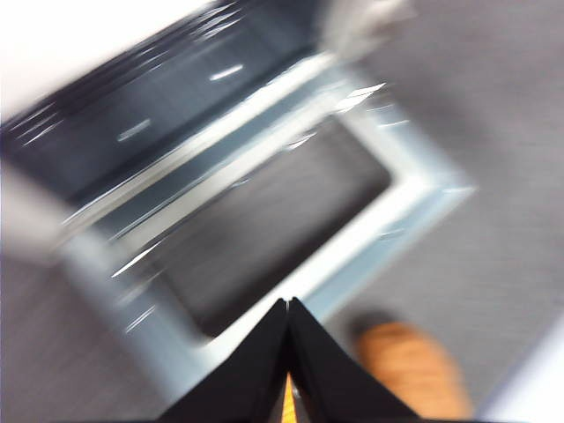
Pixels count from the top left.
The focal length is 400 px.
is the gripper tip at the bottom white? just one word black
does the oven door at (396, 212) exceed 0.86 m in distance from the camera no
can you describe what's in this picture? it's a blurry, tilted close-up of what looks like a small oven with its silver-framed door open, on a dark grey surface. a black pointed gripper tip comes in from the bottom, next to a rounded orange-brown object. part of something white shows in the lower right corner.
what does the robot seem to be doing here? probably putting food in a small oven
